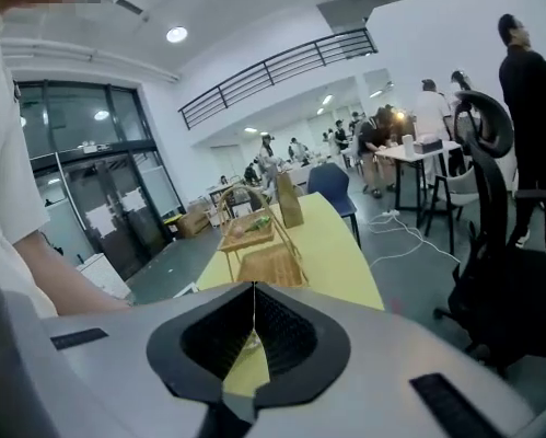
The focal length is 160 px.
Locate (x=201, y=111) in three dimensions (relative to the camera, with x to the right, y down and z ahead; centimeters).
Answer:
(-215.4, -330.4, 418.3)

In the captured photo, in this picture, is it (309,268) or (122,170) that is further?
(122,170)

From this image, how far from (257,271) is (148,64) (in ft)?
18.230

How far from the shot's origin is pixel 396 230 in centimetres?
160.1

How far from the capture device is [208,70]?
11.856 feet

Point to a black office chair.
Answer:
(501, 281)

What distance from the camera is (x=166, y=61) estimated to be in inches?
115.51

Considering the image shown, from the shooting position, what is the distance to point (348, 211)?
1474mm

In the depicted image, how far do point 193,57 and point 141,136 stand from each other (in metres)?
2.975

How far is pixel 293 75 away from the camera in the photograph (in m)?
3.451

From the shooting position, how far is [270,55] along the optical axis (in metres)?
3.315

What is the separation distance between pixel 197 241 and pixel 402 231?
3412 mm

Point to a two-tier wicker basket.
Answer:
(258, 249)

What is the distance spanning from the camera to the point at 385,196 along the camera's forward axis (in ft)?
7.598

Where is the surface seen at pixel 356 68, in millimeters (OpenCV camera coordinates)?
(2224, -3720, 3037)

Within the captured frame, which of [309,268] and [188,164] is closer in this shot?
[309,268]

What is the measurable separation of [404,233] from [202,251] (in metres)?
2.903

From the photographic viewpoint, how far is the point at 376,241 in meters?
1.605
